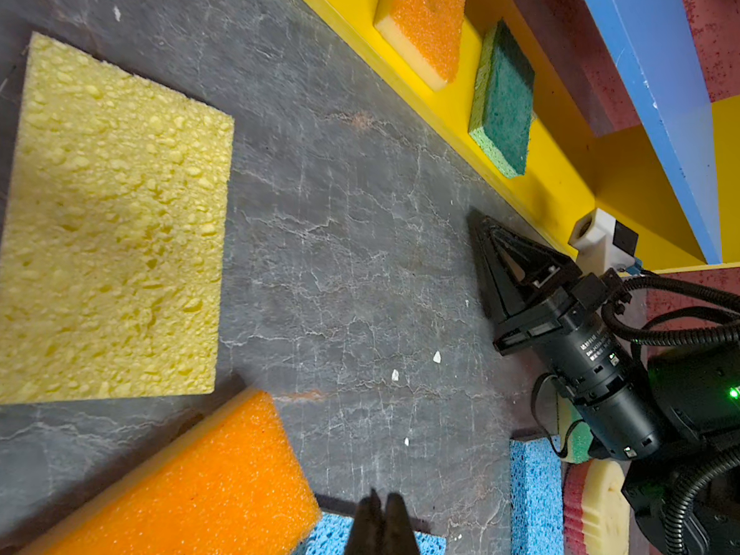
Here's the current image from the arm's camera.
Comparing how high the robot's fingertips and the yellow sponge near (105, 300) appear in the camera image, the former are lower.
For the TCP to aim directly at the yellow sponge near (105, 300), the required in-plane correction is 10.1 cm left and 1.1 cm up.
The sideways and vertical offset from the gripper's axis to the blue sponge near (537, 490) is 14.6 cm right and 24.6 cm down.
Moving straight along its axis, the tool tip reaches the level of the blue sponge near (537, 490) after 19.9 cm.
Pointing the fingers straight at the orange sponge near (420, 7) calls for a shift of 3.1 cm right and 11.4 cm up.
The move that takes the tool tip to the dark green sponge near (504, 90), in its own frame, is 11.3 cm right, 6.0 cm up and 33.7 cm forward.
